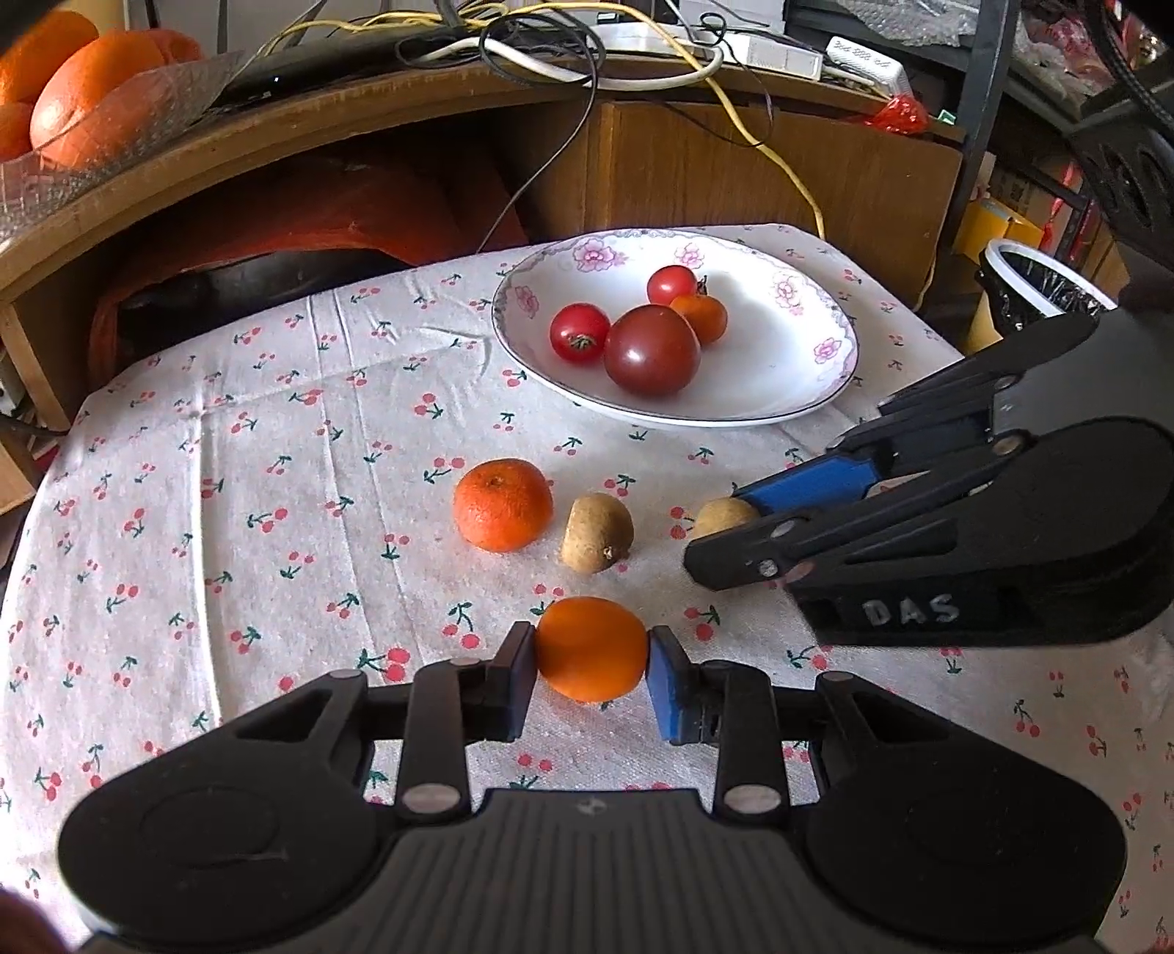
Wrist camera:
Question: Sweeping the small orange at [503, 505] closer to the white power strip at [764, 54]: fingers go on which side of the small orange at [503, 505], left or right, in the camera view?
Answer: left

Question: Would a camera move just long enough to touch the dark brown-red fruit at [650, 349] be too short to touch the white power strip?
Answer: yes

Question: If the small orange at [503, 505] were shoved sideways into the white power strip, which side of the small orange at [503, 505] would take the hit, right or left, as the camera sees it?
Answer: right

